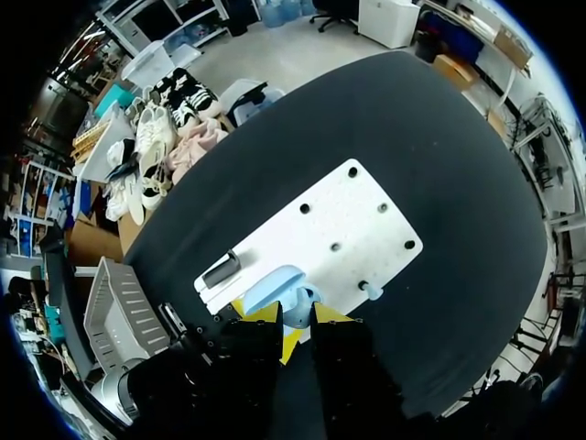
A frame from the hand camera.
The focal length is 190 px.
<question>What is the depth value of the open case at pixel <276, 287>? Reply in plain English.</question>
<answer>The z-distance from the camera to the open case at pixel <276, 287> is 112 mm.</answer>
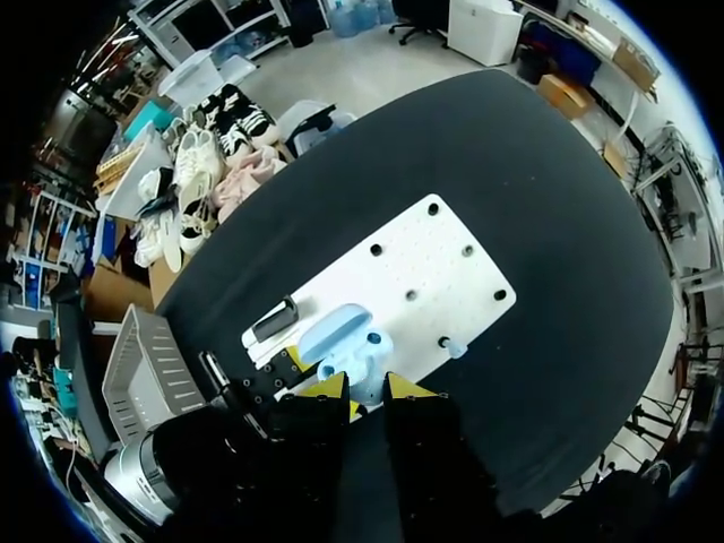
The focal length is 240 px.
<question>What is the depth value of the spot at <412, 292>? Reply in plain English.</question>
<answer>The z-distance from the camera to the spot at <412, 292> is 245 mm.</answer>
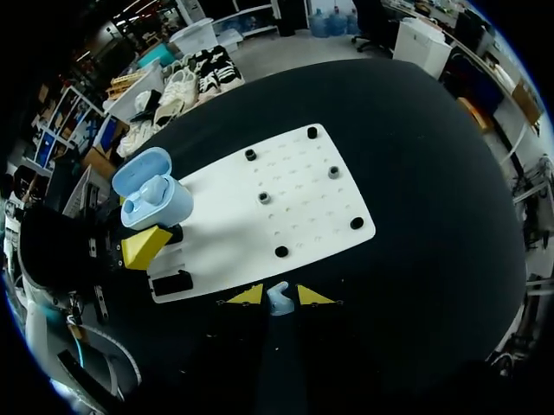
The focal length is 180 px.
<question>What is the depth value of the case at pixel <154, 201>? Reply in plain English.</question>
<answer>The z-distance from the camera to the case at pixel <154, 201> is 84 mm.</answer>
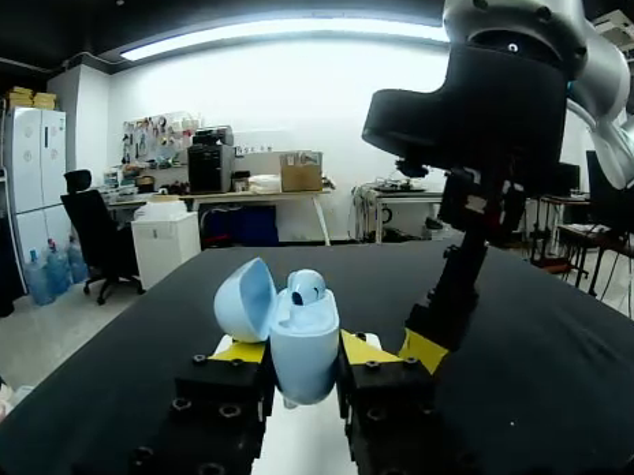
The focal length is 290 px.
<question>What is the depth value of the spot at <189, 154>? Reply in plain English.</question>
<answer>The z-distance from the camera to the spot at <189, 154> is 2421 mm.</answer>
